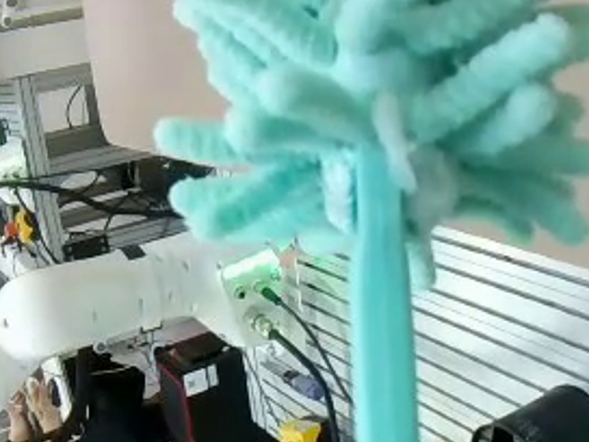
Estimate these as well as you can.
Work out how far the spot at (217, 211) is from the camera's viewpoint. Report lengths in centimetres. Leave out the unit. 15
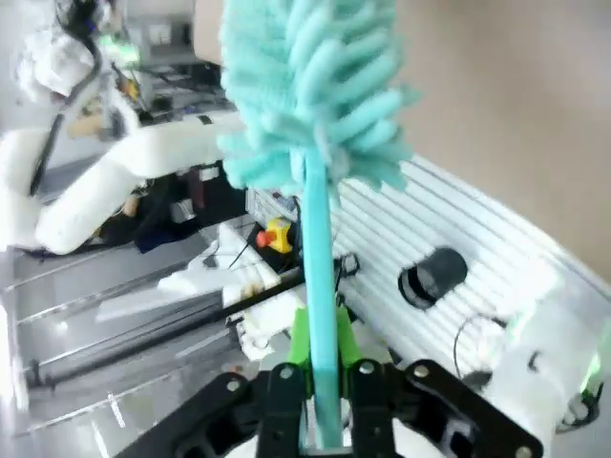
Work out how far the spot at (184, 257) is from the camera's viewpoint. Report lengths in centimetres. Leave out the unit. 377
